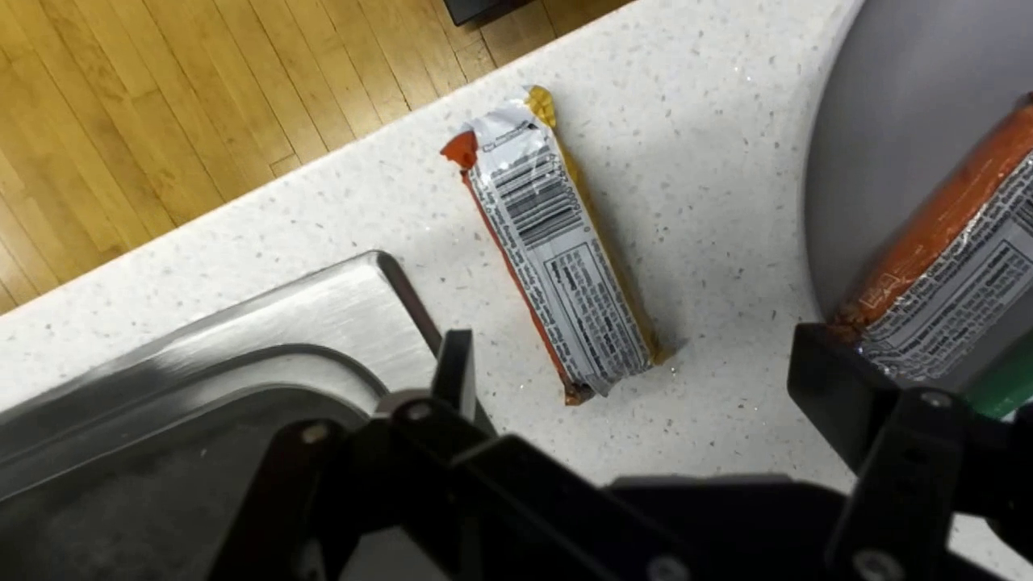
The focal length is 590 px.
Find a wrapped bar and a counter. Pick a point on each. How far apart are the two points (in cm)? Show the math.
Wrapped bar: pixel (563, 255), depth ≈ 22.1 cm
Counter: pixel (725, 234), depth ≈ 23.8 cm
Offset across the image ≈ 6.7 cm
Depth offset = 23.8 - 22.1 = 1.7 cm
Total distance = √(offset across the image² + depth offset²) = √(6.7² + 1.7²) = 6.9 cm
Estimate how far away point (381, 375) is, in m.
0.26
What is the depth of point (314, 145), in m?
1.10
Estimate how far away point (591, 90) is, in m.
0.23
